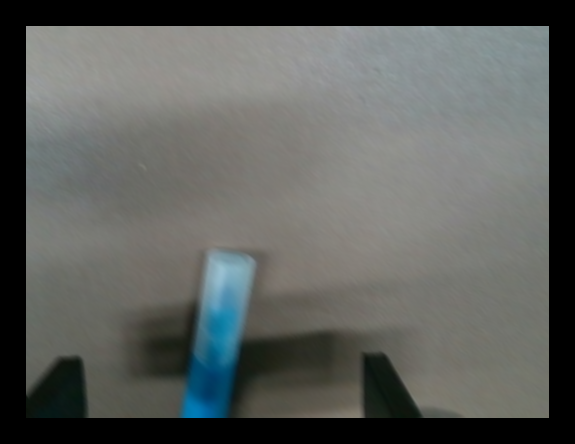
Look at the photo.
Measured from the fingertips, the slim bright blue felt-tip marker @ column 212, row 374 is 1.4 cm away.
